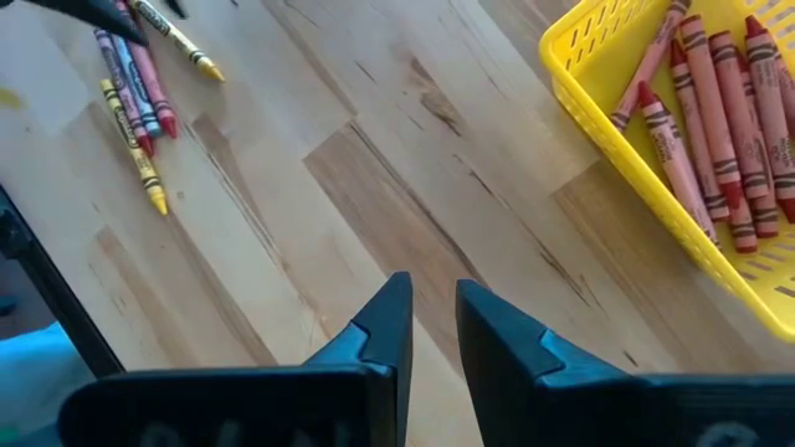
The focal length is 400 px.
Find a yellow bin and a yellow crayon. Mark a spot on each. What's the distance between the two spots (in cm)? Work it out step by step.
Yellow bin: at (598, 39), depth ≈ 19.0 cm
Yellow crayon: at (150, 180), depth ≈ 24.8 cm
Gap across the image ≈ 25.8 cm
Depth gap = 24.8 − 19.0 = 5.8 cm
Distance = √(gap across the image² + depth gap²) = √(25.8² + 5.8²) = 26.4 cm
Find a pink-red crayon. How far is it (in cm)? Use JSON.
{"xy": [647, 75], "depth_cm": 19.6}
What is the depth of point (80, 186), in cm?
26.4
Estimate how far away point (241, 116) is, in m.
0.243
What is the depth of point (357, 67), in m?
0.230
